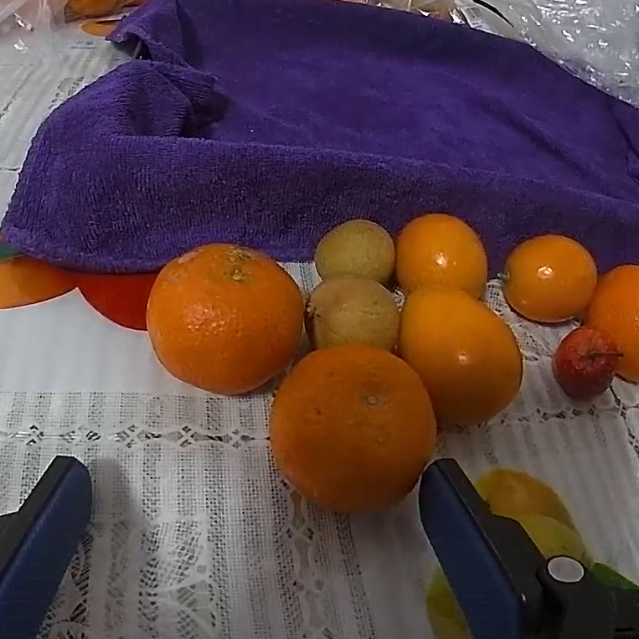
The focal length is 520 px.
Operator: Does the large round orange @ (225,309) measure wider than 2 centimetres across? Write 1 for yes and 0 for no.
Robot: 1
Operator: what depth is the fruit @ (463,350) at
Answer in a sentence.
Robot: The range from the camera to the fruit @ (463,350) is 12.6 centimetres.
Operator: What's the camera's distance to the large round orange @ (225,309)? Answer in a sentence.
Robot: The camera sees the large round orange @ (225,309) at a depth of 12.1 centimetres.
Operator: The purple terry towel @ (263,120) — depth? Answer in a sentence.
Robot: In this image, the depth of the purple terry towel @ (263,120) is roughly 22.2 centimetres.
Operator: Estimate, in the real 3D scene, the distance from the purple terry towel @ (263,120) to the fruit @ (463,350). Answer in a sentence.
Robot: From the purple terry towel @ (263,120) to the fruit @ (463,350) it is 14.8 centimetres.
